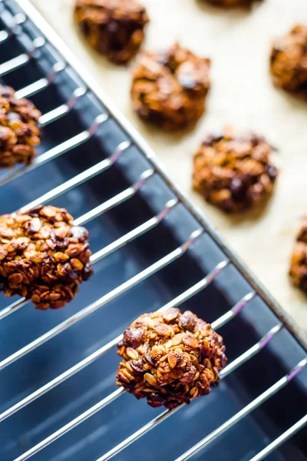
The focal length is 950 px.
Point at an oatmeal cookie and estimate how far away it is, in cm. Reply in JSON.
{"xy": [170, 358], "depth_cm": 49.8}
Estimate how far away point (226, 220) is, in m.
0.630
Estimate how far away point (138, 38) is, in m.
0.680
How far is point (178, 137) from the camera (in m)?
0.656
